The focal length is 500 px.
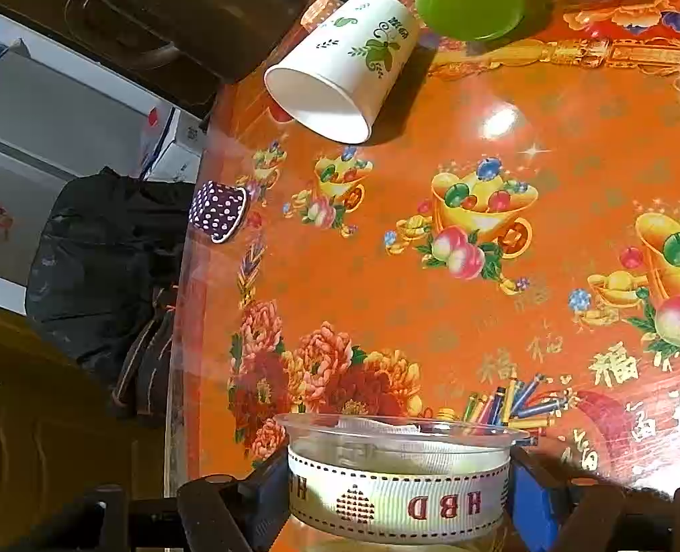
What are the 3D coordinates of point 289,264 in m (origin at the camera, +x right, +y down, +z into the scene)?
(-0.031, -0.007, 0.310)

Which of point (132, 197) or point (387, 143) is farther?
point (132, 197)

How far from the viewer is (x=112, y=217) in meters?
1.078

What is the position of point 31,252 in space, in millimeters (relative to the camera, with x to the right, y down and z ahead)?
(-1007, -108, 1407)

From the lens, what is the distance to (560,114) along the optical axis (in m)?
0.196

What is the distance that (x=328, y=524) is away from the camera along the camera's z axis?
0.337 feet

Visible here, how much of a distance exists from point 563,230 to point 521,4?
0.413ft

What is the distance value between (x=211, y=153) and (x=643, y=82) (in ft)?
1.488

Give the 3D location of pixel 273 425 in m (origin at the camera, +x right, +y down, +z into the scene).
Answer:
(-0.038, 0.081, 0.264)

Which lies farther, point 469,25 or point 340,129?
point 340,129

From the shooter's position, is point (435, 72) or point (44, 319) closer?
point (435, 72)

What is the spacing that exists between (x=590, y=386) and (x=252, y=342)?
21.3cm

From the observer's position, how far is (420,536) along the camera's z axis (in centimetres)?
9.7

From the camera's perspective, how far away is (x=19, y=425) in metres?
1.556

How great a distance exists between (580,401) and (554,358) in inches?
0.73

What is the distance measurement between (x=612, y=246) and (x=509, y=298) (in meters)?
0.045

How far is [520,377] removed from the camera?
0.545 ft

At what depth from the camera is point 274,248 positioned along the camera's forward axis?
33.2cm

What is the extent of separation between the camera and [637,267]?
147 millimetres

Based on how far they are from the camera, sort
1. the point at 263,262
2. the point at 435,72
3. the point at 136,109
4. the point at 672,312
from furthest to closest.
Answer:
the point at 136,109 > the point at 263,262 > the point at 435,72 > the point at 672,312

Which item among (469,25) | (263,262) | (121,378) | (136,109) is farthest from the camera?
(136,109)

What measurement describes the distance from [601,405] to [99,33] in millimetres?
626

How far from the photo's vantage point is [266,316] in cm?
30.9
